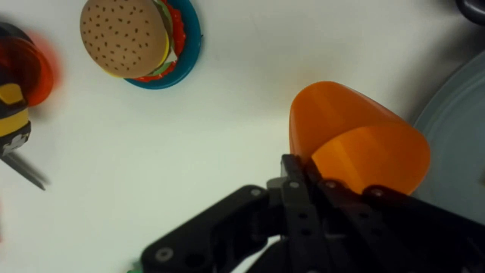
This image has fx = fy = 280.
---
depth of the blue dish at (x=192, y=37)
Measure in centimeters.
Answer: 24.9 cm
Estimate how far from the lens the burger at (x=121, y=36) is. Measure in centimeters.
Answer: 19.9 cm
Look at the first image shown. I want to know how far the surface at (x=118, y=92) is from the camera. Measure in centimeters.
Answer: 28.1 cm
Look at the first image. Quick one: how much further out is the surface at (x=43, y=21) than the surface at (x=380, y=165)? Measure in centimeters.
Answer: 8.0 cm
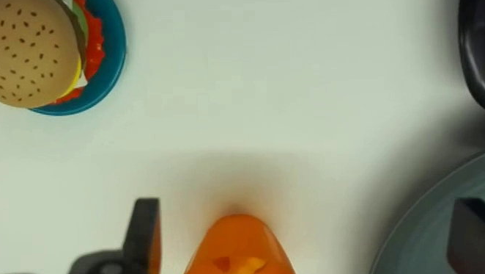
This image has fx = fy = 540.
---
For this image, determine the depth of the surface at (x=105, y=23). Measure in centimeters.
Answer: 32.8 cm
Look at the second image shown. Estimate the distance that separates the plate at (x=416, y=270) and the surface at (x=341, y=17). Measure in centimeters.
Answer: 18.4 cm
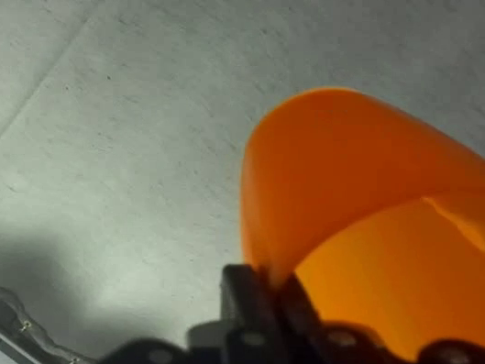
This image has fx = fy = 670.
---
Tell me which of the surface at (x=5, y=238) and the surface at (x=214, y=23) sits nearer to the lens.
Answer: the surface at (x=214, y=23)
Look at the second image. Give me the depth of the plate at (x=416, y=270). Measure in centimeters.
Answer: 38.5 cm
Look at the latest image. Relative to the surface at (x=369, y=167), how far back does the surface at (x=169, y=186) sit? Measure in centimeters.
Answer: 112.4 cm
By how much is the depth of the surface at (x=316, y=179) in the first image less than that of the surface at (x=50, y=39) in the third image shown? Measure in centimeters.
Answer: 106.6 cm
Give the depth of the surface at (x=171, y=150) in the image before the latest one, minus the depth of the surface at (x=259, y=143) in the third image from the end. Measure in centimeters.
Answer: 7.7 cm
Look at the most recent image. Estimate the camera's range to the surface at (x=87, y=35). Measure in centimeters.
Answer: 118.5 cm
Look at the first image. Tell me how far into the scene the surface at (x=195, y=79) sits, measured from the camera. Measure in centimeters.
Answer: 27.1 cm
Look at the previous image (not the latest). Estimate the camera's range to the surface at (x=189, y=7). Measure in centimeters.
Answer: 33.4 cm
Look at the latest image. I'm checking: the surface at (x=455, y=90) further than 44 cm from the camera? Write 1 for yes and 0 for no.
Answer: 1
